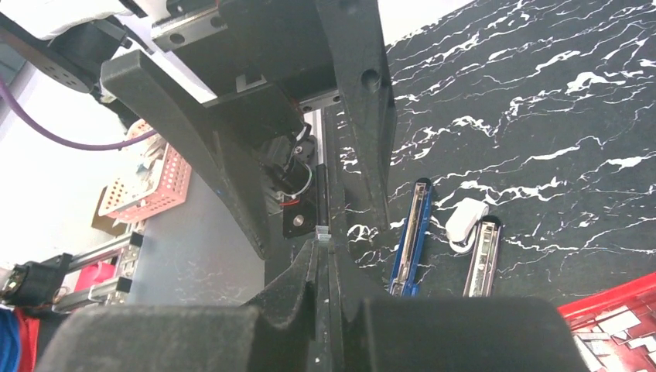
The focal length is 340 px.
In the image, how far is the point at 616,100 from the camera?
1.301 ft

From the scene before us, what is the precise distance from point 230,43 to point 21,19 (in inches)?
12.06

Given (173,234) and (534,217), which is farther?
(173,234)

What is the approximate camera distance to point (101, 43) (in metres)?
0.394

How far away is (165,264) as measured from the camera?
2.315ft

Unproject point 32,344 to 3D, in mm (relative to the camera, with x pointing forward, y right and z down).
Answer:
(737, -656, 343)

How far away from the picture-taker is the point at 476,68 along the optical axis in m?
0.523

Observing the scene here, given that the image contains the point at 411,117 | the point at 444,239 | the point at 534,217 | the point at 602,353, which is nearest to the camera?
the point at 602,353

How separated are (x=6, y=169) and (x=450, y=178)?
189.6cm

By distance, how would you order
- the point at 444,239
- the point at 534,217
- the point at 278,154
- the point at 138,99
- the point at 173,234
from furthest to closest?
the point at 173,234
the point at 278,154
the point at 444,239
the point at 534,217
the point at 138,99

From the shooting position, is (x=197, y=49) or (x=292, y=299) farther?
(x=197, y=49)

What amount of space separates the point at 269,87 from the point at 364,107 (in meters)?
0.055

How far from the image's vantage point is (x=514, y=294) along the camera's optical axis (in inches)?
14.25

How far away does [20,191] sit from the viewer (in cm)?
148.0

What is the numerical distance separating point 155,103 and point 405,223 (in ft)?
1.144

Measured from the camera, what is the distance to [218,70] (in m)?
0.173

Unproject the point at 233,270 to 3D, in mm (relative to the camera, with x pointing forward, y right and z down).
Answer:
(593, -169, 144)

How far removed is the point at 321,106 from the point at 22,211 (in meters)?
1.845

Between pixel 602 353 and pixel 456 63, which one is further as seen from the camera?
pixel 456 63

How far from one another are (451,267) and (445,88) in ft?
0.951

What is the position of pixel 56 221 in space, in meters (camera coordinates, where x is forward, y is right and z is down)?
(1.548, -1.269, 0.148)

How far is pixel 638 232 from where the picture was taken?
331 mm

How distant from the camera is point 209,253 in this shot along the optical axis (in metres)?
0.646
